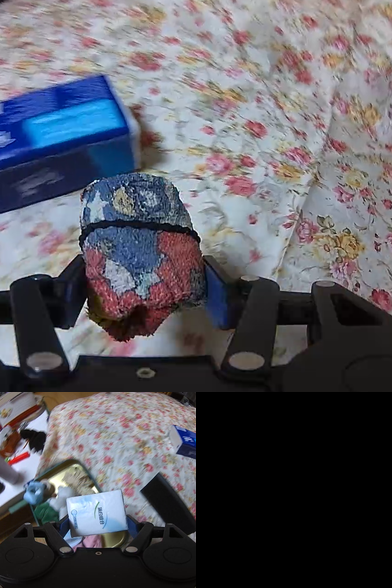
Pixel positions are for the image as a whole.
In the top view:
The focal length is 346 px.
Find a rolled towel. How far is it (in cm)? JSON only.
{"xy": [143, 248], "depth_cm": 12.1}
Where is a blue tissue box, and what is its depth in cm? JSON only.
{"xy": [46, 142], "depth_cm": 25.6}
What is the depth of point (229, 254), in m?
0.249
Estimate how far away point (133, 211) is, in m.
0.131
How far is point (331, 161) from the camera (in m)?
0.315
